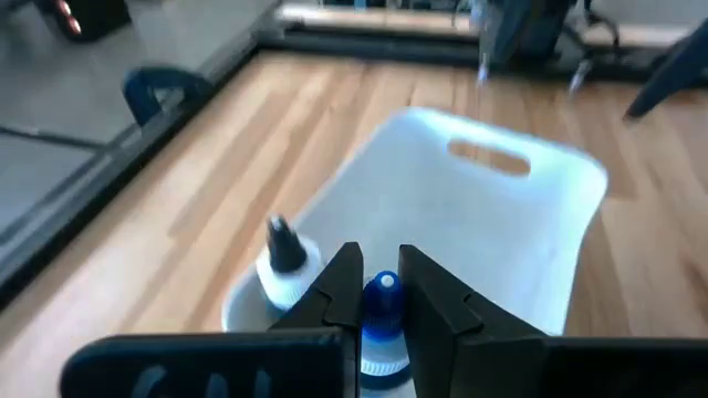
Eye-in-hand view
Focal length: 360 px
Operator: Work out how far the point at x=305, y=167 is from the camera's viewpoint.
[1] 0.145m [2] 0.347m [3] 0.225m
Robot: [2]
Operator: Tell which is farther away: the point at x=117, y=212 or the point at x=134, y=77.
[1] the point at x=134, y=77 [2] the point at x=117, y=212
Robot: [1]
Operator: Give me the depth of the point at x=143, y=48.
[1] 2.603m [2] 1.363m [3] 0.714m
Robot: [1]
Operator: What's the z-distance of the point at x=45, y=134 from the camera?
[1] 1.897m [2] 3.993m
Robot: [1]
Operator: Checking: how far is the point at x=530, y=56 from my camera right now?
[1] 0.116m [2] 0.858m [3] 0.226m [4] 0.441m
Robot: [4]
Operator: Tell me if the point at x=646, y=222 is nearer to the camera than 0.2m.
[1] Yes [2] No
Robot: [2]
